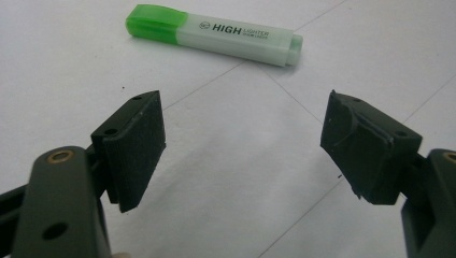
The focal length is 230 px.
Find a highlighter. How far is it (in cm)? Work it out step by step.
Pixel: (270, 45)
Endpoints: (128, 16), (301, 51)
Size in the image = √((301 − 128)² + (51 − 16)²) = 177 px
True size ≈ 11.9 cm
Distance = focal length × true size / size in the image = 230 × 11.9 / 177 = 15.5 cm
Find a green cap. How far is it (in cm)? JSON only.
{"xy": [154, 20], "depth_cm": 15.7}
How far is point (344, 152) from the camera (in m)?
0.090
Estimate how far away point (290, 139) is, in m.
0.130
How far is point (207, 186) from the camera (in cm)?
11.9
